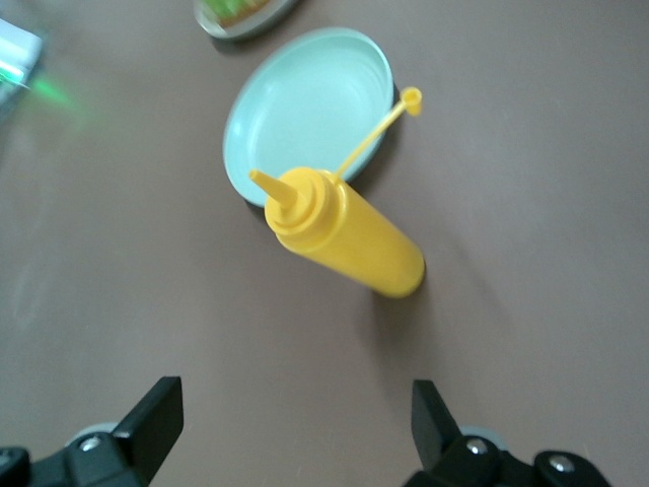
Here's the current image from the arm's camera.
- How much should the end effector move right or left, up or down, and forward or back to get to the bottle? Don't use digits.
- Right by one centimetre, then up by seven centimetres, then forward by three centimetres
